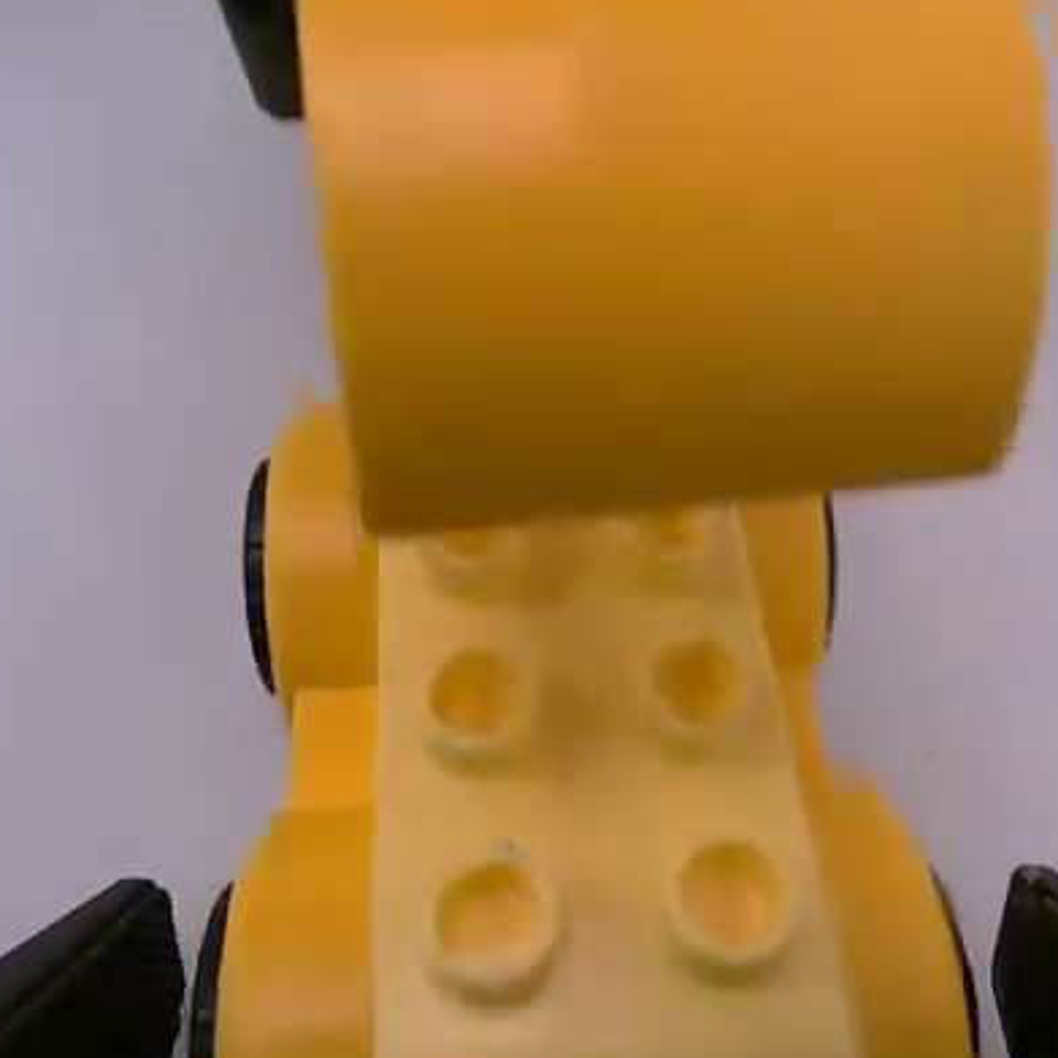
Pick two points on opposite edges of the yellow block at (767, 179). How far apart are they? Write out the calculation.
True size ≈ 3.2 cm
Edges: (324, 209), (1047, 161)
Apparent size = √((1047 − 324)² + (209 − 161)²) = 725 px
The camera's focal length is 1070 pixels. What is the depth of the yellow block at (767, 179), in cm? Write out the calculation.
Depth = focal length × true size ÷ apparent size = 1070 × 3.2 ÷ 725 = 4.7 cm
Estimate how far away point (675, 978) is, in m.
0.063
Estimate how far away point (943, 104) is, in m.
0.047
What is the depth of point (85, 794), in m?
0.118
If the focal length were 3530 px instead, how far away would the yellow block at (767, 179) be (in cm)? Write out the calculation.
Depth = focal length × true size ÷ apparent size = 3530 × 3.2 ÷ 725 = 15.6 cm
